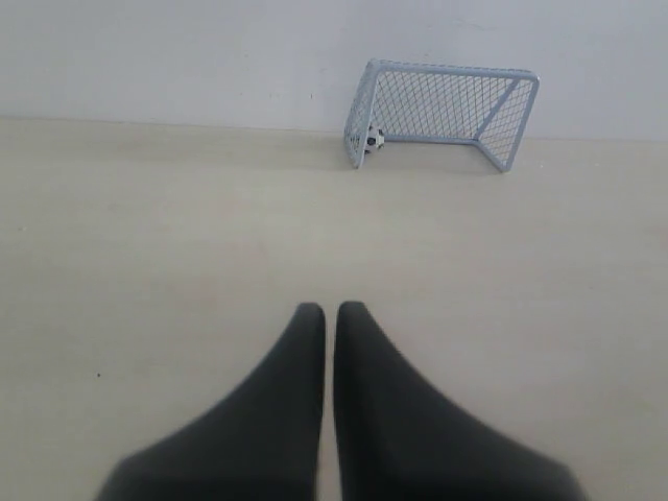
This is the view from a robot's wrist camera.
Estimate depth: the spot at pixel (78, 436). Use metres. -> 0.301 metres.
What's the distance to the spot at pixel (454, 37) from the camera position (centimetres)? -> 67.2 centimetres.
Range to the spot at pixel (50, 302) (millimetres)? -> 385 millimetres.
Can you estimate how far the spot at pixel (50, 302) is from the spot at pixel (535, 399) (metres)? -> 0.354 metres.
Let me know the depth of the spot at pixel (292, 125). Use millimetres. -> 706 millimetres.
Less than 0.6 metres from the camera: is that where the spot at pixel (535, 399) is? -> Yes.
